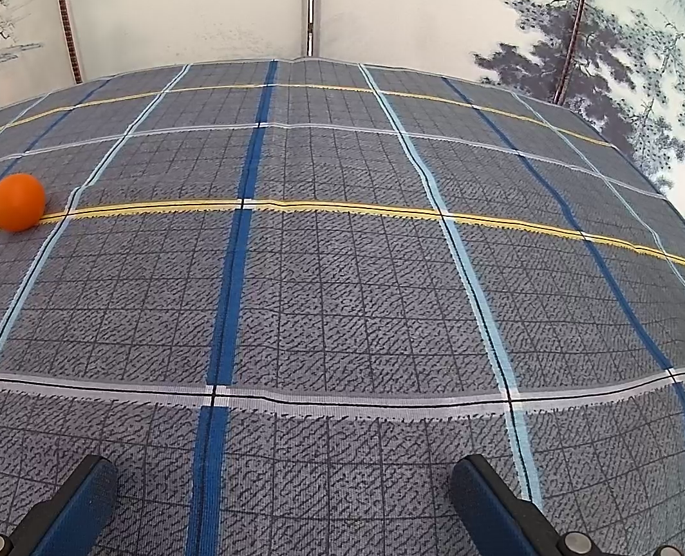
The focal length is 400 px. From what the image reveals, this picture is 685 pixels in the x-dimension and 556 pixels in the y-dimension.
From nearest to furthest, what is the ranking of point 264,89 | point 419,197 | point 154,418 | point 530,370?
point 154,418 → point 530,370 → point 419,197 → point 264,89

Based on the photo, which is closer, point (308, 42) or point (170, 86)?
point (170, 86)

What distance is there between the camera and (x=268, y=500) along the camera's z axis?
0.313 feet

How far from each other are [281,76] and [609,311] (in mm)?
359

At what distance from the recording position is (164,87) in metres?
0.347

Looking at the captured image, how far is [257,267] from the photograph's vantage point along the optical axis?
16.1 cm

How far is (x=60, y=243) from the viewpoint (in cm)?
16.4

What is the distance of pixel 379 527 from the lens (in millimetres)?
93

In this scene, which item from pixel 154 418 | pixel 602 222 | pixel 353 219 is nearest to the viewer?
pixel 154 418

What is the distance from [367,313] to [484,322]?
49 mm

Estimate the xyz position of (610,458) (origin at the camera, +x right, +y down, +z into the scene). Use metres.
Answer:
(0.106, 0.061, 0.114)

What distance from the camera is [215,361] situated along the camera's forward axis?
12.6cm

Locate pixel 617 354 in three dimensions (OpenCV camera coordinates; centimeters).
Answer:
(13.3, 2.9, 15.3)

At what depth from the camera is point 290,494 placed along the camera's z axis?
9.8 cm

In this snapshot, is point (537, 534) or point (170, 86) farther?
point (170, 86)

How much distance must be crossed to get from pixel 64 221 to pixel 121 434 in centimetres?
14.0

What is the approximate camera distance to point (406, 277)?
167mm

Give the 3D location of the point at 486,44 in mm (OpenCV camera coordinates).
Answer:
(282, -446, 619)

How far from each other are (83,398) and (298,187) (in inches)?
5.84

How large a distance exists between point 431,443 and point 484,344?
0.160 ft

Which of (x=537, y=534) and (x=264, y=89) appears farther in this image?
(x=264, y=89)

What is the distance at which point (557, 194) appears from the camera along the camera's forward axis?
0.257 meters

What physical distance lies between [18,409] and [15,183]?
0.132m
